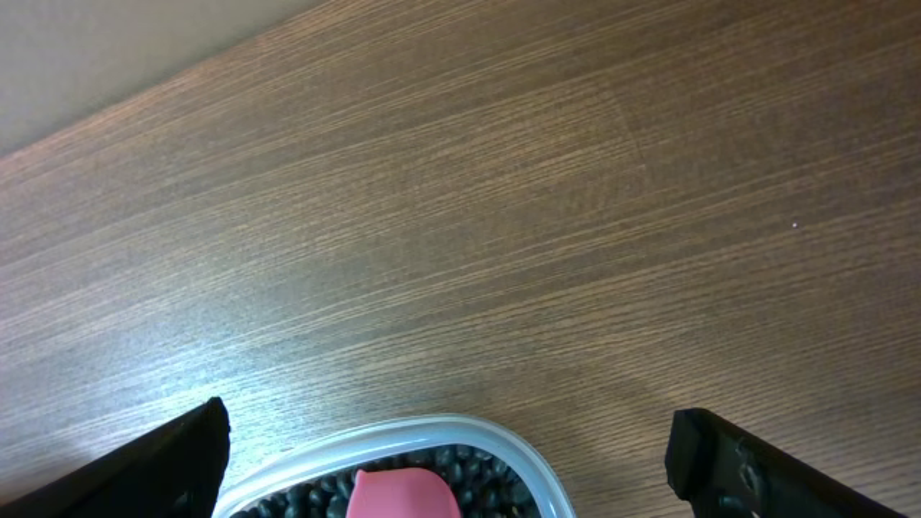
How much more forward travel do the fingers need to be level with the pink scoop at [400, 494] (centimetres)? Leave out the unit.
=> 5.7
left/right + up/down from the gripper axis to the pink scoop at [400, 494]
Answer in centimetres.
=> 2.2 to the left / 9.1 down
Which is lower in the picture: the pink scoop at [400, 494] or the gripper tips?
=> the pink scoop at [400, 494]
